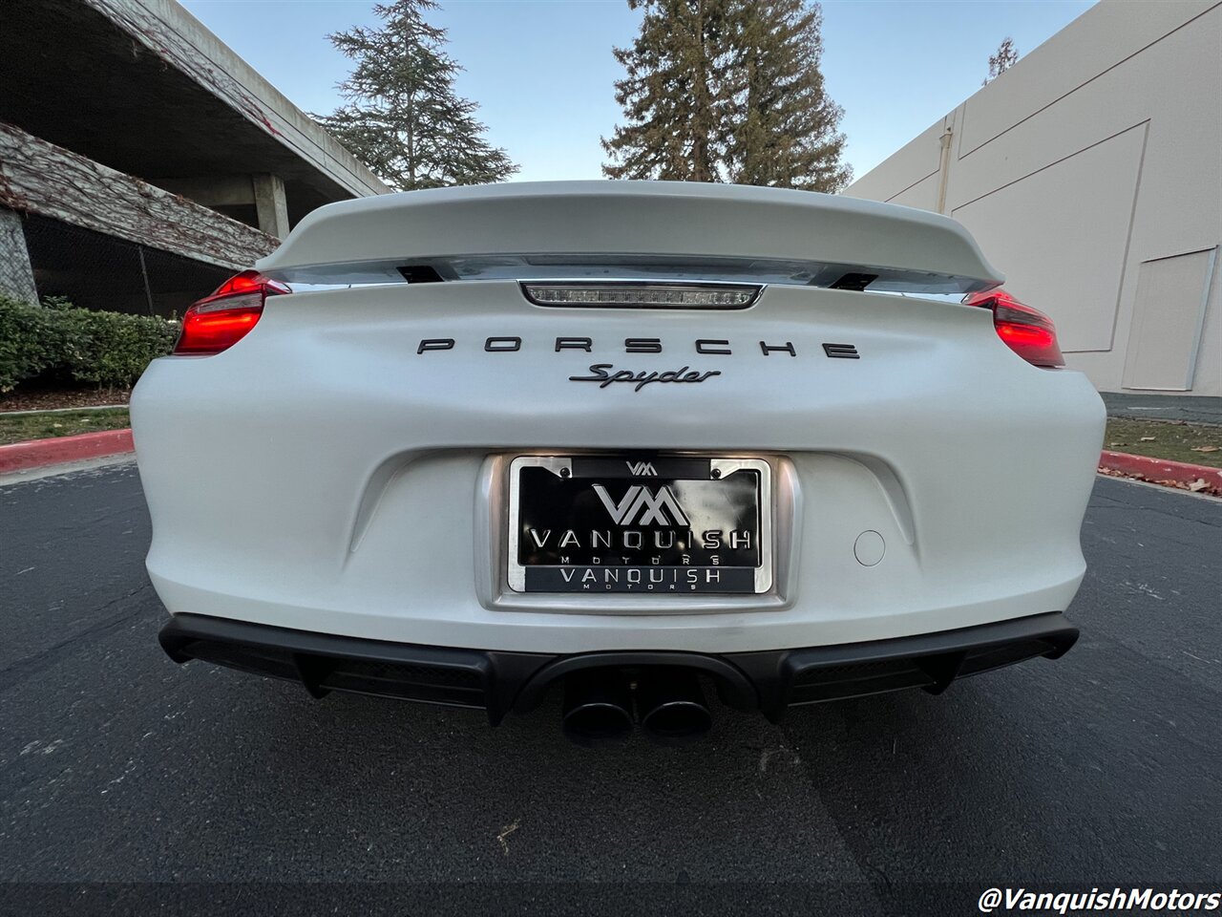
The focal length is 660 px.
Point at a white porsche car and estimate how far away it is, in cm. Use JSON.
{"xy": [616, 454], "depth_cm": 99.2}
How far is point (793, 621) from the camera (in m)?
0.993
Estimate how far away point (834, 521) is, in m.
1.000
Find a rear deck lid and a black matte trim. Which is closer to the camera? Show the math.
Rear deck lid: at (636, 236), depth: about 107.6 cm
Black matte trim: at (548, 671), depth: about 97.4 cm
Depths: 97.4 < 107.6
Closer to the camera: black matte trim
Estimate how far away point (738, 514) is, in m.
1.004
